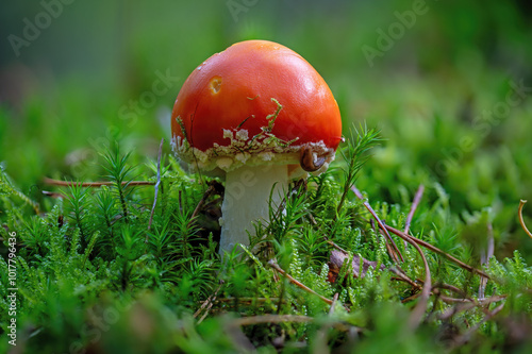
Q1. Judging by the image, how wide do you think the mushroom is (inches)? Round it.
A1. about 2 in

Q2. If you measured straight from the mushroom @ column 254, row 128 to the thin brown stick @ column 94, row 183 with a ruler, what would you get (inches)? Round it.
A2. about 3 in

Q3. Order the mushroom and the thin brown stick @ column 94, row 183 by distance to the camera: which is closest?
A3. the mushroom

